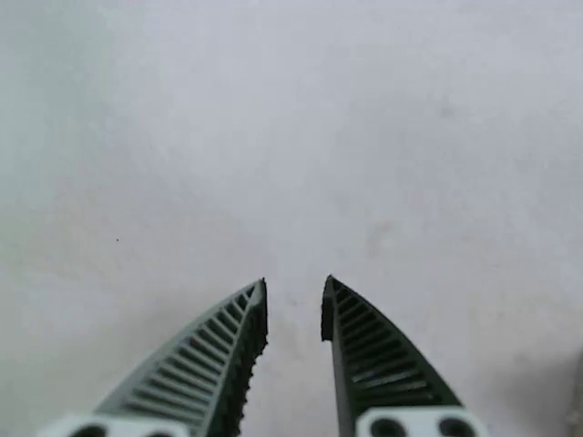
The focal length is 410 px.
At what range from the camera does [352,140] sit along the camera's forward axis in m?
0.174

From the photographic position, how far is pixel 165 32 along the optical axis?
0.171 metres

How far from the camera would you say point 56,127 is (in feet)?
0.543

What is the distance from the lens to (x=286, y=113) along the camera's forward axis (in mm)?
173

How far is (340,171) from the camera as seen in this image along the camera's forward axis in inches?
6.82

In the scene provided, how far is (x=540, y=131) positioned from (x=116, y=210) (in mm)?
183

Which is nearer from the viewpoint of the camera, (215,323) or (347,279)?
(215,323)

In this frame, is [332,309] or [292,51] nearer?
[332,309]

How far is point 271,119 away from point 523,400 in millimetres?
157

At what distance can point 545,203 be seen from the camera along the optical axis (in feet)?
0.589

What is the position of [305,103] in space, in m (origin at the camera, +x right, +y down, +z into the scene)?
(0.010, -0.046, 0.174)

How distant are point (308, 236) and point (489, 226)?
78mm

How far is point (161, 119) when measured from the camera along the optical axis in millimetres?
169

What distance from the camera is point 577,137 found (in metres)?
0.182

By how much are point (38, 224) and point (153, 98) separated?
67 mm

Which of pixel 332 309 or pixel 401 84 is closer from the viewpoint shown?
pixel 332 309

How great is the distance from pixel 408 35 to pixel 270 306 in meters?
0.129

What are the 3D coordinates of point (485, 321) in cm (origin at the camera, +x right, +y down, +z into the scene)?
(8.6, 4.5, 17.4)

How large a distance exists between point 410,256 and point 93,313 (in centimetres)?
13.0

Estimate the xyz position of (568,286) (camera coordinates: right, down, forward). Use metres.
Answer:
(0.124, 0.031, 0.179)

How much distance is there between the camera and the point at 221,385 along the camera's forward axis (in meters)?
0.087
